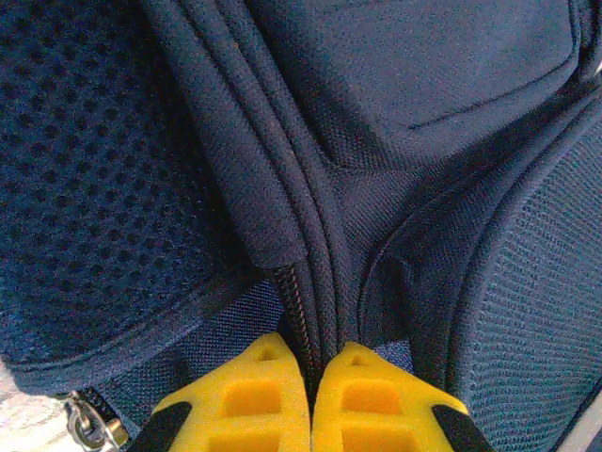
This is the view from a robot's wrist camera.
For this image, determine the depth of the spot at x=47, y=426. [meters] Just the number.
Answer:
0.099
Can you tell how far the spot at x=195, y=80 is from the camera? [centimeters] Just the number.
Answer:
7.1
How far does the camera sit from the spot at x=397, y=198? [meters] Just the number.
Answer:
0.109
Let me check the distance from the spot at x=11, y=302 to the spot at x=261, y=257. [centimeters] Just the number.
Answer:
5.3
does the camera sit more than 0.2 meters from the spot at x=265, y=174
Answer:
No
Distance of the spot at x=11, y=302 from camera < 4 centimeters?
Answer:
No
